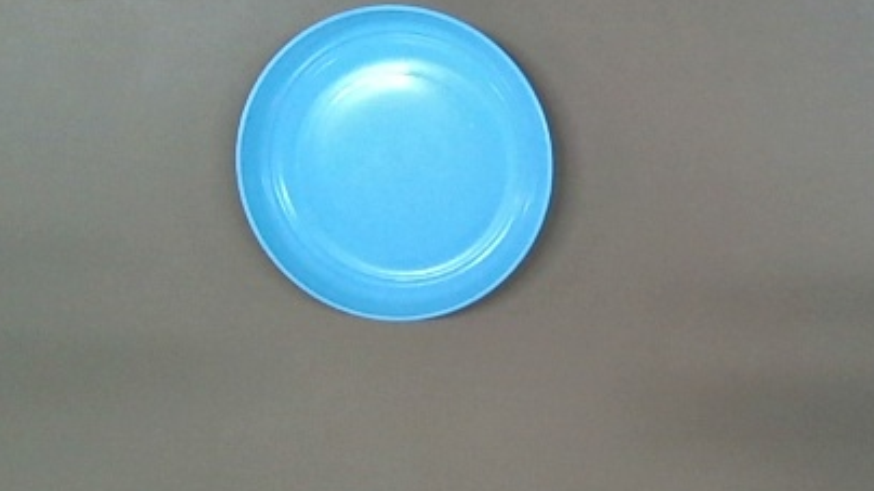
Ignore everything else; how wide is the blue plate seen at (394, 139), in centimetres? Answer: 19.7 cm
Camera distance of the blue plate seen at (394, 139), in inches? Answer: 21.2 in
